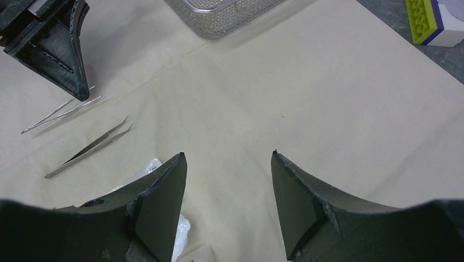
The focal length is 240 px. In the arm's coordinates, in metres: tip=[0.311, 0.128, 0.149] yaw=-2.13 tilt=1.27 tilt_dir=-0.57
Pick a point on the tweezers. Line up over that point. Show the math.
Tweezers: pixel (100, 143)
Spot straight below the gripper: (226, 189)
Gap right in the picture: about -0.158 m
Gap up in the picture: about 0.057 m
Picture right, in the arm's axes = (cos(yaw), sin(yaw)) = (cos(-2.13), sin(-2.13)) = (-0.531, -0.848)
Picture up, in the arm's axes = (-sin(yaw), cos(yaw)) = (0.848, -0.531)
Move = gap right * picture right + gap up * picture up = -0.158 * (-0.531, -0.848) + 0.057 * (0.848, -0.531) = (0.132, 0.104) m
Target = tip + move = (0.311, 0.128) + (0.132, 0.104) = (0.443, 0.232) m
Length of the move = sqrt(0.132^2 + 0.104^2) = 0.168 m
Lined up before moving (within 0.02 m)? 0.168 >= 0.02, so no
